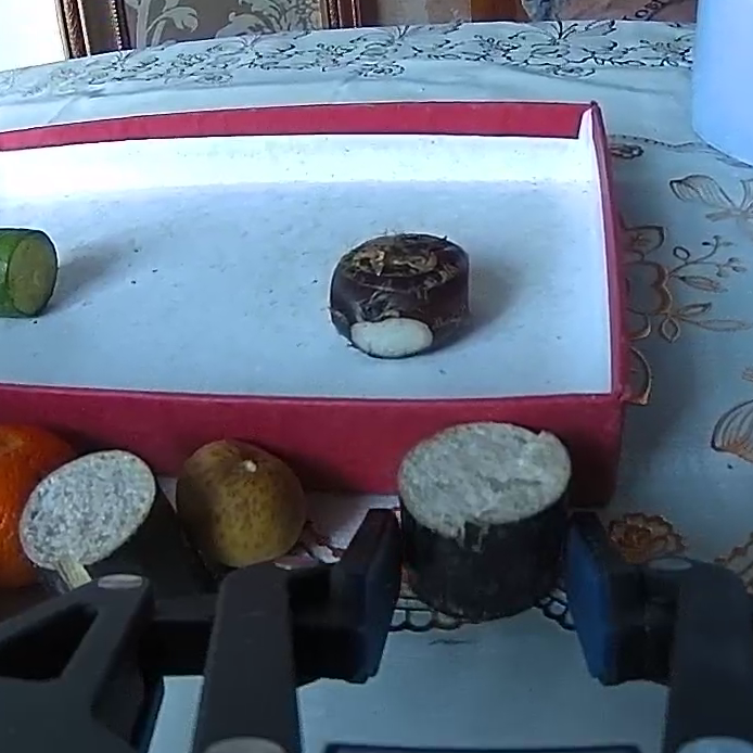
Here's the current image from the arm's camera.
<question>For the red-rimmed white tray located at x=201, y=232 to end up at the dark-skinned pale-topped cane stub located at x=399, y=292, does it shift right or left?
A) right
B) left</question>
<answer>A) right</answer>
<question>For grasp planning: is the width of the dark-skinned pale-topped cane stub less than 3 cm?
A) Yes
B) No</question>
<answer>B) No</answer>
